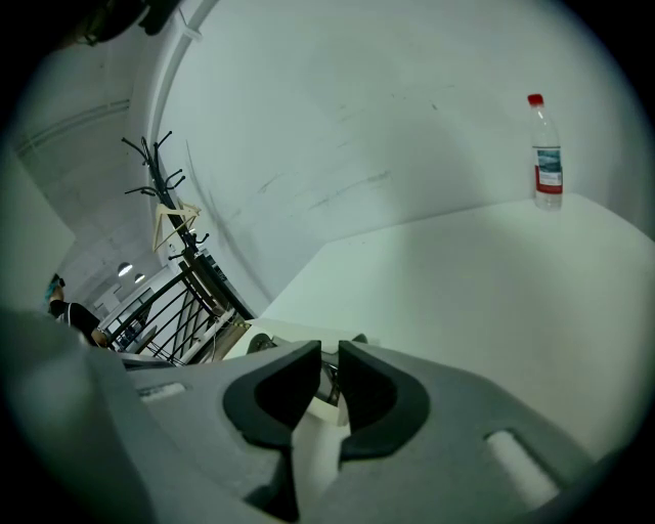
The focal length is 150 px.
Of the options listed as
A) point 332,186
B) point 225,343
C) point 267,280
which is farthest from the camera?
point 225,343

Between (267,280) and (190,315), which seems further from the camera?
(190,315)

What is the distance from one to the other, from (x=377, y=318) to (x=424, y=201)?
13.08 inches

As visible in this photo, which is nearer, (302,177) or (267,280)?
(302,177)

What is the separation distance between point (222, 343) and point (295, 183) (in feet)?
9.193

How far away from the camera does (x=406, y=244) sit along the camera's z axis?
310 millimetres

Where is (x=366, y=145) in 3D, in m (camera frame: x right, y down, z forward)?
(0.101, -0.293, 0.337)

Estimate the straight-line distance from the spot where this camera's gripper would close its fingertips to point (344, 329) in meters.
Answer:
0.113

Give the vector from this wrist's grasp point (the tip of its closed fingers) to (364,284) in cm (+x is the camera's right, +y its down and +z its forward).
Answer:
(7.3, -1.0, 16.2)

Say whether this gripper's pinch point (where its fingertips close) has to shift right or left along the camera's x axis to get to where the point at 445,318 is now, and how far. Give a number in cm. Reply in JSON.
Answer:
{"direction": "right", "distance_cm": 14.3}

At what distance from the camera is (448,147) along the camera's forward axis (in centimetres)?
25.4

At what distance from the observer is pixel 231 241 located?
892 mm

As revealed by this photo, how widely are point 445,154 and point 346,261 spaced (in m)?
0.355

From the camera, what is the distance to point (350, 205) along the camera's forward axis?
1.471 ft

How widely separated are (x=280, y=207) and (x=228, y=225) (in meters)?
0.474

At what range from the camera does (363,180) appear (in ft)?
1.285

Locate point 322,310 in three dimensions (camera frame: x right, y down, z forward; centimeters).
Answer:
(-0.8, 8.7, 25.8)

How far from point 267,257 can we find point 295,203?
1.253ft

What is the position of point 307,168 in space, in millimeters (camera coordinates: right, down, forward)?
(-63, -287, 440)

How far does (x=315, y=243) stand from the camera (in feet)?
1.932

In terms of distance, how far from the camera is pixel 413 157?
304 millimetres

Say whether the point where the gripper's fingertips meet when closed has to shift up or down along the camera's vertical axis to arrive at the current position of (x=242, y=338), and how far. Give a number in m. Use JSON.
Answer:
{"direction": "down", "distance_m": 0.103}

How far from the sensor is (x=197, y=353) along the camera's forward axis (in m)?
1.988

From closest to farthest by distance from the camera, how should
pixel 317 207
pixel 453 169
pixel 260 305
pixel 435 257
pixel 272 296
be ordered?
pixel 435 257 < pixel 453 169 < pixel 317 207 < pixel 272 296 < pixel 260 305

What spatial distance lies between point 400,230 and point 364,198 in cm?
13.8

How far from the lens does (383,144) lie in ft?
1.049

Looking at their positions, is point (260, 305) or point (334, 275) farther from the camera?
point (260, 305)
